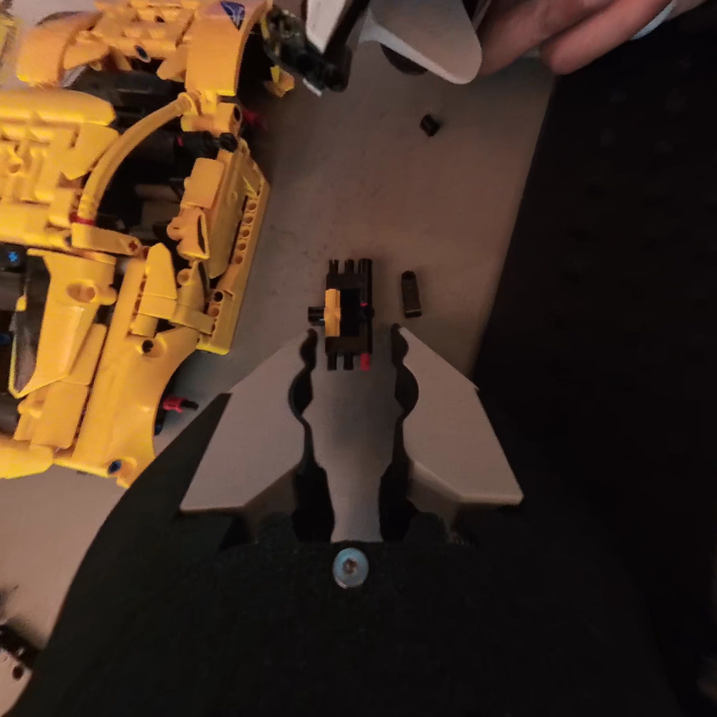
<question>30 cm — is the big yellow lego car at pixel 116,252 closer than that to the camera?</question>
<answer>yes</answer>
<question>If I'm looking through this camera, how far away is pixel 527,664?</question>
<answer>4.0 cm</answer>
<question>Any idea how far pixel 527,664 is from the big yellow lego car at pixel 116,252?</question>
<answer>16.5 cm</answer>
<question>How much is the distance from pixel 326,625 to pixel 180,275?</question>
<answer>13.6 cm</answer>
